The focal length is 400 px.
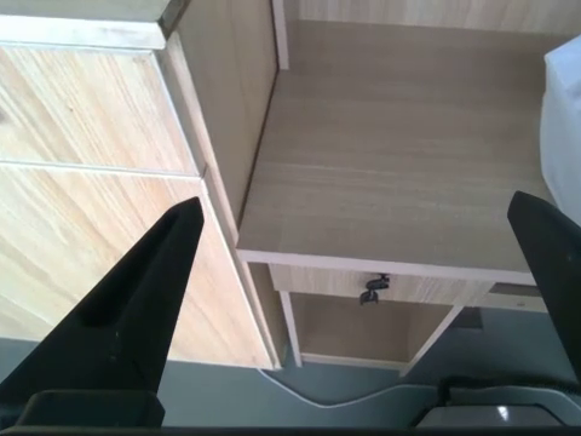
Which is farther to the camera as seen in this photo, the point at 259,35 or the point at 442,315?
the point at 442,315

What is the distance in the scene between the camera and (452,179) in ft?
1.600

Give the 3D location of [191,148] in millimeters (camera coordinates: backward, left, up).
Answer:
(-335, 81, 58)

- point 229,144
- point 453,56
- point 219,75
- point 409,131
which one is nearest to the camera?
point 219,75

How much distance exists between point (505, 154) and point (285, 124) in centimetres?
29.9

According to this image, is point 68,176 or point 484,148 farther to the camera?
point 484,148

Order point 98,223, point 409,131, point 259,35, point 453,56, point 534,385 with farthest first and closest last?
point 534,385 > point 453,56 > point 409,131 > point 259,35 > point 98,223

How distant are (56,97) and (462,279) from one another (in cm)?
41.8

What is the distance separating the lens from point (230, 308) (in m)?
0.642

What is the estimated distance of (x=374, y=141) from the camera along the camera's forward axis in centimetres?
52.8

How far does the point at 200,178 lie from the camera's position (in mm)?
364

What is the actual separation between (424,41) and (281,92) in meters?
0.269

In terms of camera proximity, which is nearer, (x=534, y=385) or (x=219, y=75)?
(x=219, y=75)

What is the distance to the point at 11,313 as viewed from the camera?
2.803ft

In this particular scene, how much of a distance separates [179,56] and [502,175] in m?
0.411

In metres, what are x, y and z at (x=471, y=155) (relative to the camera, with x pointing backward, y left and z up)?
(-0.509, -0.240, 0.082)

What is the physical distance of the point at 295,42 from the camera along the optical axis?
2.134ft

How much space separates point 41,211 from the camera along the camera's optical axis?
45.4cm

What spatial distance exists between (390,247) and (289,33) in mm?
367

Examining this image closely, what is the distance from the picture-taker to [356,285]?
509 millimetres

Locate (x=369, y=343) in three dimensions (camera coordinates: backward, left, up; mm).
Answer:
(-959, -197, -309)

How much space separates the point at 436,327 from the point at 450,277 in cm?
25.4

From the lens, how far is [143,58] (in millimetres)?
263
